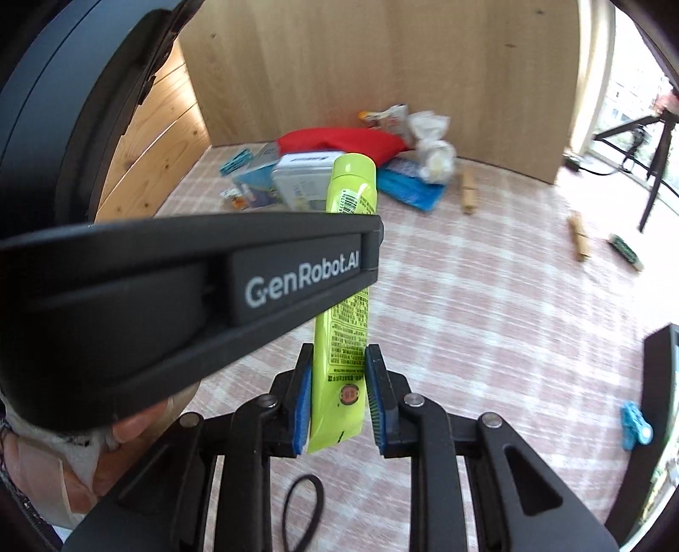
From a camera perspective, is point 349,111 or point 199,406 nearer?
point 199,406

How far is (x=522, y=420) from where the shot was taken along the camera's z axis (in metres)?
0.137

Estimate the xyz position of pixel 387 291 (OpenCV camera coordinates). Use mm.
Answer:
(37, 7, 207)

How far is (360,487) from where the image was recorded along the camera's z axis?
0.143 meters

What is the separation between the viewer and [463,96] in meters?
0.191

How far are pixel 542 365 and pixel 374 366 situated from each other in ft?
0.511

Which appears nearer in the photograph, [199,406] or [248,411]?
[248,411]

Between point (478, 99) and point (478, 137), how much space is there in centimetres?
4.6

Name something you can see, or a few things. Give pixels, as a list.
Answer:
- black container [662, 382]

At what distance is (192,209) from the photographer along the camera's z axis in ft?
1.052

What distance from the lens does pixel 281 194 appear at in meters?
0.220

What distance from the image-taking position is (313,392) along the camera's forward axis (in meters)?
0.095

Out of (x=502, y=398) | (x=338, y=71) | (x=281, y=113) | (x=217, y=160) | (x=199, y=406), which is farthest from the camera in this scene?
(x=217, y=160)

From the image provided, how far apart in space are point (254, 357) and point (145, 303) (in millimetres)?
190

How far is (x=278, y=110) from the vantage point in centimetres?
28.9

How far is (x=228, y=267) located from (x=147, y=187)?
457mm

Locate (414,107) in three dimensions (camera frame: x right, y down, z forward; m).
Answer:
(0.079, -0.188, 0.225)

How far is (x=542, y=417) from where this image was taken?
0.132 m
